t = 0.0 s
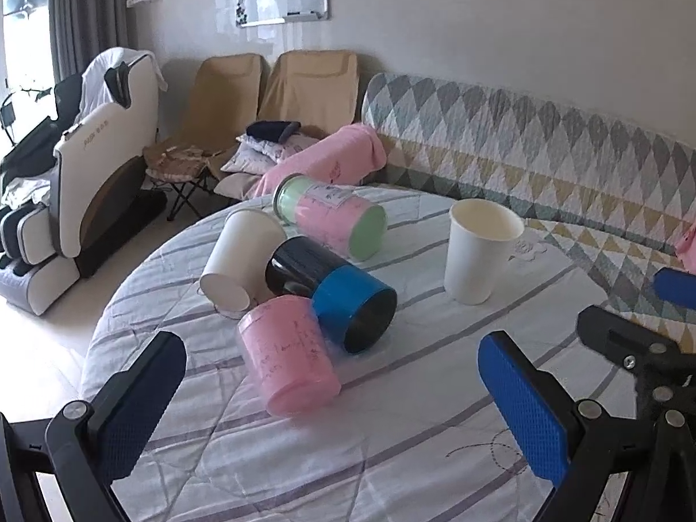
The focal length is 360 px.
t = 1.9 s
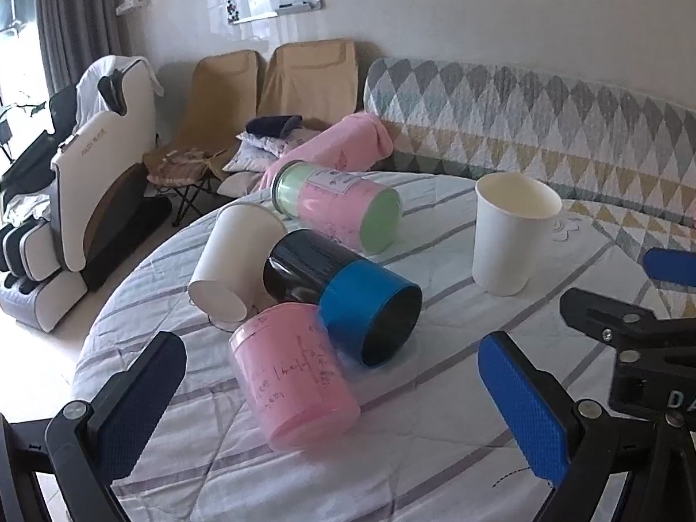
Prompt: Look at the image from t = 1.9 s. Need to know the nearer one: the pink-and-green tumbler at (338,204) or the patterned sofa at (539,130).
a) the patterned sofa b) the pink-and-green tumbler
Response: b) the pink-and-green tumbler

